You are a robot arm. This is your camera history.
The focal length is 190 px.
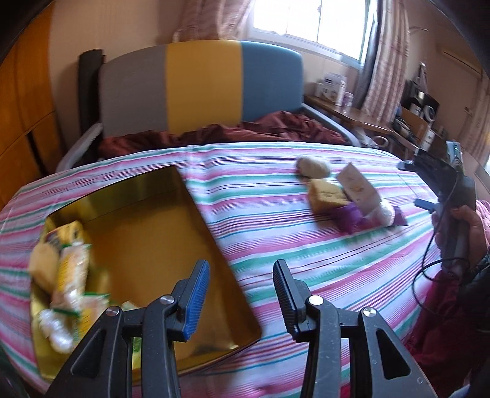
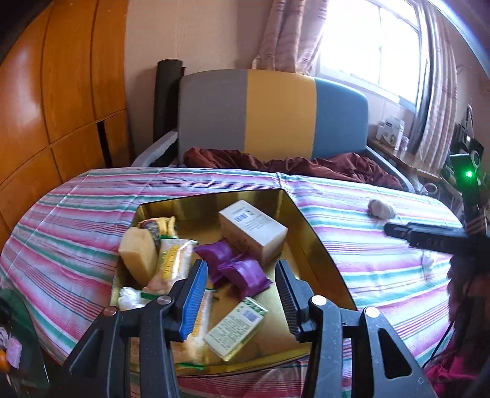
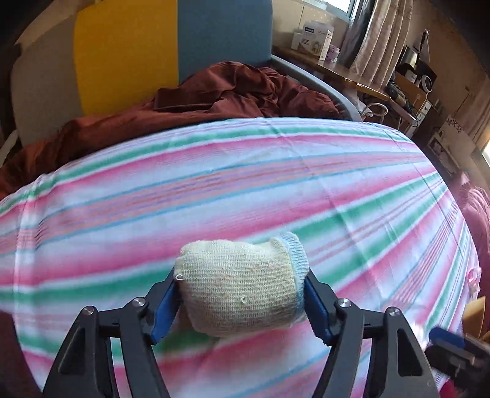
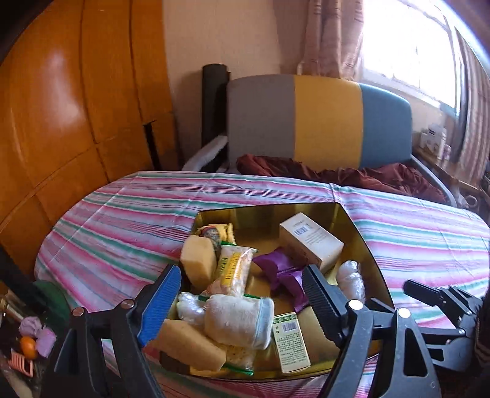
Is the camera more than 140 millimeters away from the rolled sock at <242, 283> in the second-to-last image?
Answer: No.
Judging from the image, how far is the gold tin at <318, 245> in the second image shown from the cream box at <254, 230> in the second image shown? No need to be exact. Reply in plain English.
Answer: A string stretched from the gold tin at <318, 245> in the second image shown to the cream box at <254, 230> in the second image shown would measure 94 millimeters.
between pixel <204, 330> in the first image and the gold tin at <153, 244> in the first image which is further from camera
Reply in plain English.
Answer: As for pixel <204, 330> in the first image and the gold tin at <153, 244> in the first image, the farther away is the gold tin at <153, 244> in the first image.
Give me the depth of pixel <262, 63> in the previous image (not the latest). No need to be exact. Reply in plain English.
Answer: Seen from the camera, pixel <262, 63> in the previous image (not the latest) lies at a depth of 578 millimeters.
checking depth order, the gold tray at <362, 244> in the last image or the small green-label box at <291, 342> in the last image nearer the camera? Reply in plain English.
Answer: In the comparison between the gold tray at <362, 244> in the last image and the small green-label box at <291, 342> in the last image, the closer to the camera is the small green-label box.
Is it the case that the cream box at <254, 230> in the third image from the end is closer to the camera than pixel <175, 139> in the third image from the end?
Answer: Yes.
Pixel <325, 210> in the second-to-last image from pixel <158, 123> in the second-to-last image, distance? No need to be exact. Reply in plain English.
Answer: The segment joining pixel <325, 210> in the second-to-last image and pixel <158, 123> in the second-to-last image has a length of 220 millimeters.
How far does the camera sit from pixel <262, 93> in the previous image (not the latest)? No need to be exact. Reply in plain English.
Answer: Pixel <262, 93> in the previous image (not the latest) has a depth from the camera of 369 millimeters.
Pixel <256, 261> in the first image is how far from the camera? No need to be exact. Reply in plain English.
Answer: The distance between the camera and pixel <256, 261> in the first image comes out to 236 millimeters.
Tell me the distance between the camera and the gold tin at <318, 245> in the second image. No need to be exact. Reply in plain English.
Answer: Along the camera's viewing axis, the gold tin at <318, 245> in the second image is 244 millimeters out.
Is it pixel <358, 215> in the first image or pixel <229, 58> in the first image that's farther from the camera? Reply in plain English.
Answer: Between pixel <229, 58> in the first image and pixel <358, 215> in the first image, the one that lies farther from the camera is pixel <229, 58> in the first image.
